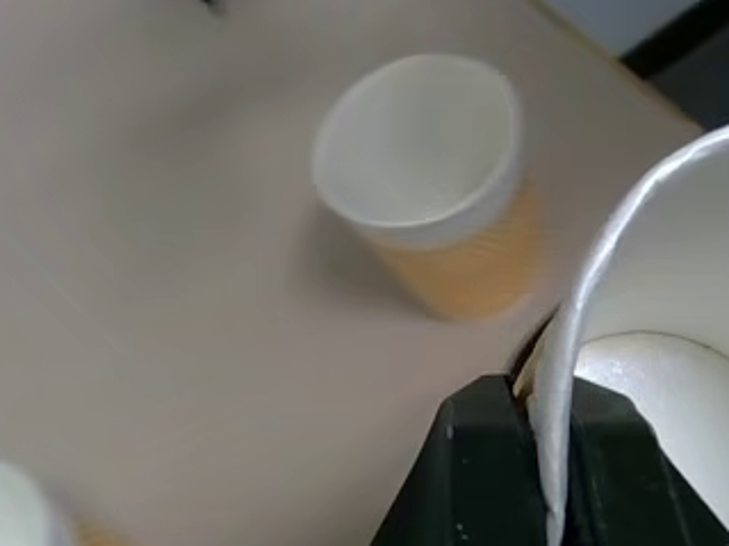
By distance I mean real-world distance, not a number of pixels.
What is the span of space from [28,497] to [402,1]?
0.297 meters

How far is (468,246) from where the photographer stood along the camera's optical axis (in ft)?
0.981

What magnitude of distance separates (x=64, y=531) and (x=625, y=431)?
0.252m

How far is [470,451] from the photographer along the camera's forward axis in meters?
0.069

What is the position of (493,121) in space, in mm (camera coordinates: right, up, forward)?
(42, 49, 296)

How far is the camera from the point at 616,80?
38.7 centimetres

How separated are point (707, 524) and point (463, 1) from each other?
40.8 cm

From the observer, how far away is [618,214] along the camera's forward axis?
7.5 cm

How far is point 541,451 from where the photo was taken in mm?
70

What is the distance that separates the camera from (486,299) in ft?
1.112

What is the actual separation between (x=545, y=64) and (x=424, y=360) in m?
0.149

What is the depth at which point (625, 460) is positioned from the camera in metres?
0.068

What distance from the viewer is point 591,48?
401 mm

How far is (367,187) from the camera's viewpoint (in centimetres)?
31.3

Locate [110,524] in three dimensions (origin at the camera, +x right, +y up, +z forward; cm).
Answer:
(-10.3, -10.3, 36.9)

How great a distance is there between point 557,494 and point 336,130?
260 mm

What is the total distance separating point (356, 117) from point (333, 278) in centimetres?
9.0

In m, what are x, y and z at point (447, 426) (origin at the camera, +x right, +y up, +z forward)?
(0.007, -0.013, 0.072)
